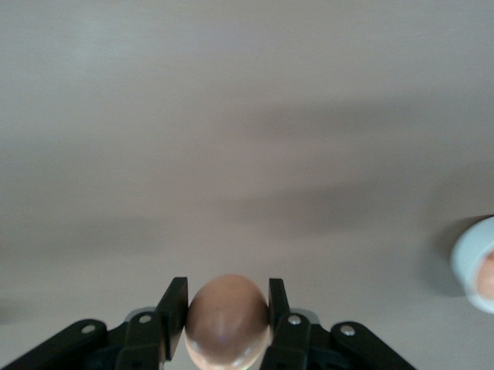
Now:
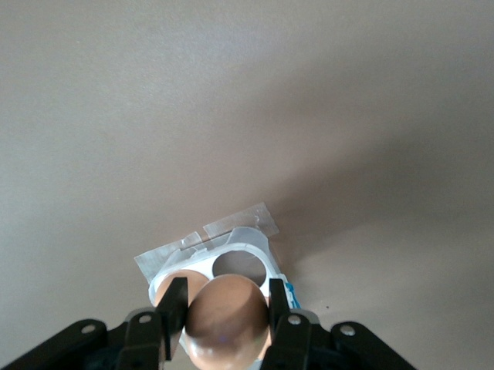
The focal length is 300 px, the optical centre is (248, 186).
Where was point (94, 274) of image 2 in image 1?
out of view
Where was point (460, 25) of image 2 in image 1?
[84, 136]
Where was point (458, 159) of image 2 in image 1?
[84, 216]
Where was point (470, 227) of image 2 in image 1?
[94, 262]
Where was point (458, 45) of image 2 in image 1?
[83, 148]
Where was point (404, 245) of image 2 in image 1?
[49, 262]
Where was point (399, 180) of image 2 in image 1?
[45, 219]
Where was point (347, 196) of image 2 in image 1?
[7, 219]
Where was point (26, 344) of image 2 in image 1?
out of view
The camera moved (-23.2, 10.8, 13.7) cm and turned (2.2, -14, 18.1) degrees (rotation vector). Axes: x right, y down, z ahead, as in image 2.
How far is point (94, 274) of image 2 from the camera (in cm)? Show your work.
Match in image 1: out of view, so can't triangulate
Depth ≈ 28.1 cm
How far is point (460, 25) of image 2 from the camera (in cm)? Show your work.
Match in image 1: (84, 136)
Lens distortion: small
Corrected for the turn = (84, 136) rotated by (-2.2, 14, -18.1) degrees = (164, 189)
Disparity in x = 164 - 460 = -296 px
Pixels from centre = 164 - 248 = -84 px
Depth = (focal length · move right - pixels from centre · move ahead) / disparity = (300 · (-23.2) - (-84) · 13.7) / (-296) = (-6960 - (-1150.8)) / (-296) = -5809.2 / (-296) = 19.6 cm
